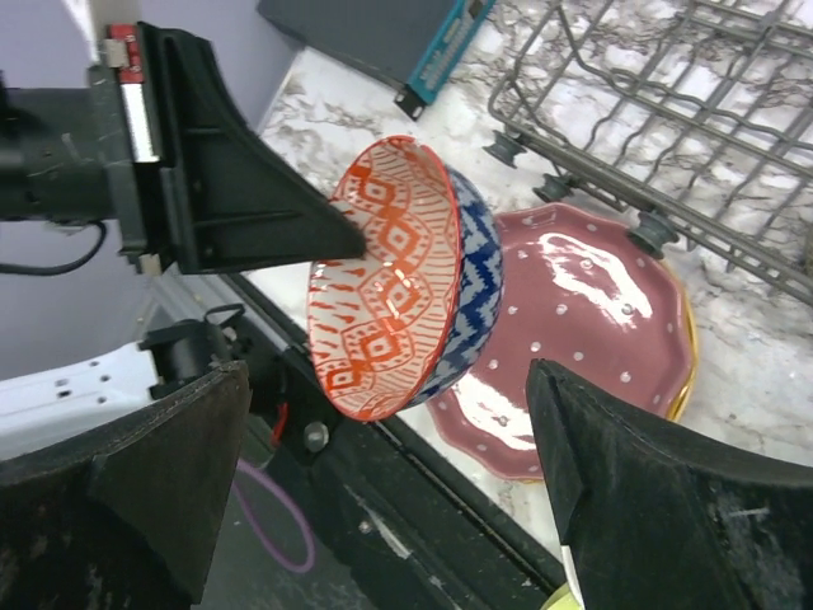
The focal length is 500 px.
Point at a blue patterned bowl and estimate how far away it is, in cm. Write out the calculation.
Pixel: (478, 298)
Edge pixels: (449, 386), (480, 194)
Span in the image = sqrt((480 - 449)^2 + (386 - 194)^2) = 194 px
Physical span ≈ 7.1 cm
Distance = focal length * physical span / span in the image = 500 * 7.1 / 194 = 18.3 cm
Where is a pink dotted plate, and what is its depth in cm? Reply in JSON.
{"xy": [591, 305], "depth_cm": 34.8}
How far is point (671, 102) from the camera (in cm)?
38.8
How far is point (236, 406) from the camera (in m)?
0.137
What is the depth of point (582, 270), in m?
0.355
